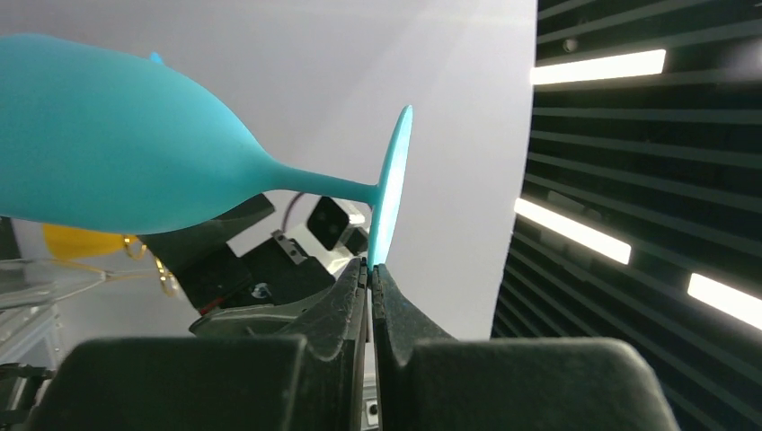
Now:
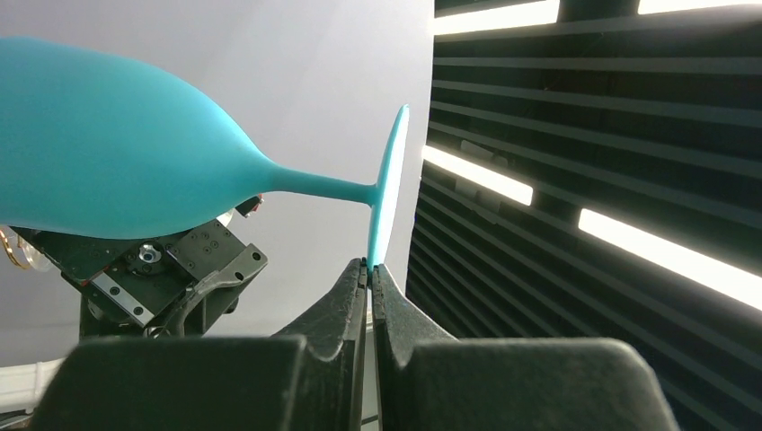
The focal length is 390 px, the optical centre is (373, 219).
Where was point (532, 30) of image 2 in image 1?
[635, 81]
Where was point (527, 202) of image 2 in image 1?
[624, 260]
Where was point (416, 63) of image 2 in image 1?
[514, 118]
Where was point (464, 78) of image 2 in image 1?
[555, 128]
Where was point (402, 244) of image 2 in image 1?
[487, 296]
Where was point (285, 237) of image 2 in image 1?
hidden
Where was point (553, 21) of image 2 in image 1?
[659, 71]
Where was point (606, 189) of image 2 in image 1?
[723, 253]
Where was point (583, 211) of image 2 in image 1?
[693, 276]
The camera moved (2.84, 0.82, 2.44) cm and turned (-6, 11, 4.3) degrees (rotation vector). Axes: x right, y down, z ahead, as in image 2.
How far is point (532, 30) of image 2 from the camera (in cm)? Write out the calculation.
In image 1: (635, 81)
Lens distortion: small
With the camera's turn undone = (635, 81) rotated by (6, -11, -4.3) degrees = (535, 34)
Shift in y = 34 - 30 = 4 px, too small to triangulate
Depth ≈ 200.5 cm
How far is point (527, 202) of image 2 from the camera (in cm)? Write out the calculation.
In image 1: (624, 260)
Lens distortion: small
With the camera's turn undone = (624, 260) rotated by (6, -11, -4.3) degrees = (529, 203)
Shift in x = 529 - 527 = 2 px, too small to triangulate
Depth ≈ 217.3 cm
